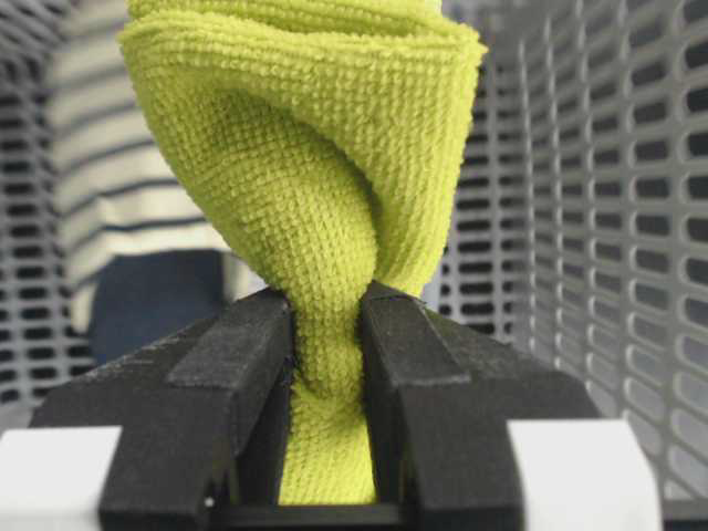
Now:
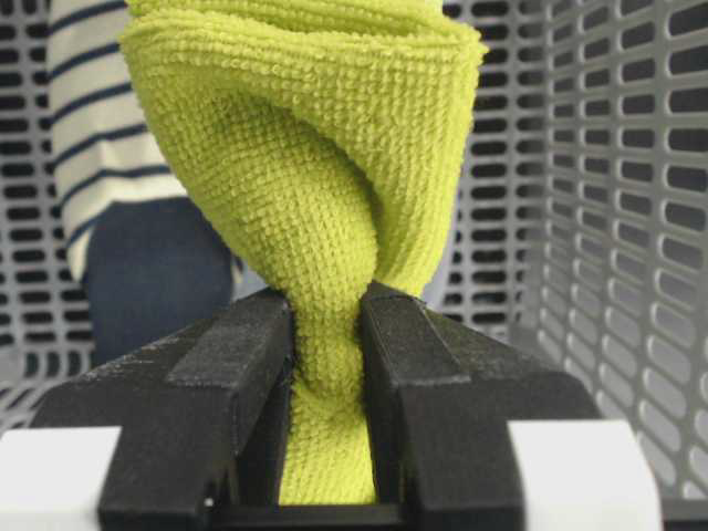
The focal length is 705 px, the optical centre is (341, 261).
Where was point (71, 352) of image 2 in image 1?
hidden
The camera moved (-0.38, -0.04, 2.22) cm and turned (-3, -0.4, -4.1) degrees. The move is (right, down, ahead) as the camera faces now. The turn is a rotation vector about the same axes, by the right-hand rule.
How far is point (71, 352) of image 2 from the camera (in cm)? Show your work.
In image 1: hidden, so can't triangulate
Depth ≈ 47.0 cm
